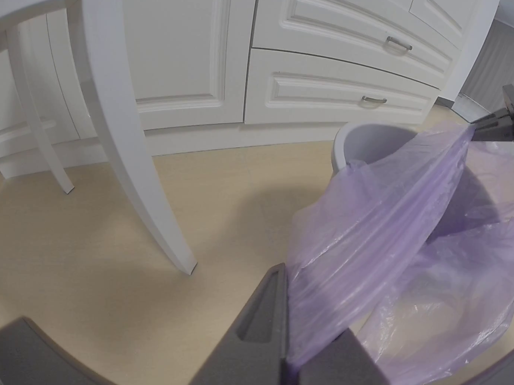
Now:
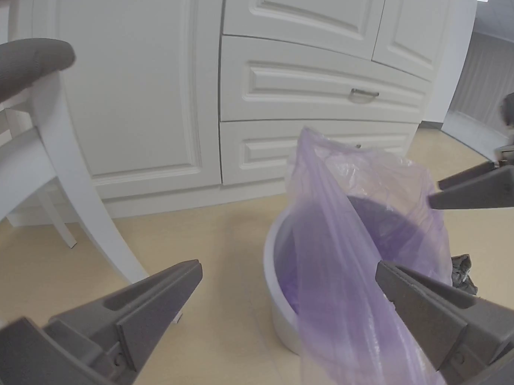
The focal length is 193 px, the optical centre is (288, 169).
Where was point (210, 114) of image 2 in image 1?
[241, 38]
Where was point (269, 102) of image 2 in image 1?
[306, 33]
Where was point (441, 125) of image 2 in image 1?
[452, 104]
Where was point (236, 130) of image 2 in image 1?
[267, 60]
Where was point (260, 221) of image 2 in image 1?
[281, 167]
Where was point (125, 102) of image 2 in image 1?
[145, 16]
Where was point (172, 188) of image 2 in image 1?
[187, 124]
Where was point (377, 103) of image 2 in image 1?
[409, 58]
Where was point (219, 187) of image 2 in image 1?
[239, 127]
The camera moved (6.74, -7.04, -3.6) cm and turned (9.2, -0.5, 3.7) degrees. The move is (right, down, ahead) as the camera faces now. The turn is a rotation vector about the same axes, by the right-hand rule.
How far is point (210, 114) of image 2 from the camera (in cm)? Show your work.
In image 1: (241, 38)
Lens distortion: too large to triangulate
Estimated depth ≈ 38.8 cm
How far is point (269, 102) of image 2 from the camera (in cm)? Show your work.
In image 1: (306, 33)
Lens distortion: too large to triangulate
Estimated depth ≈ 42.5 cm
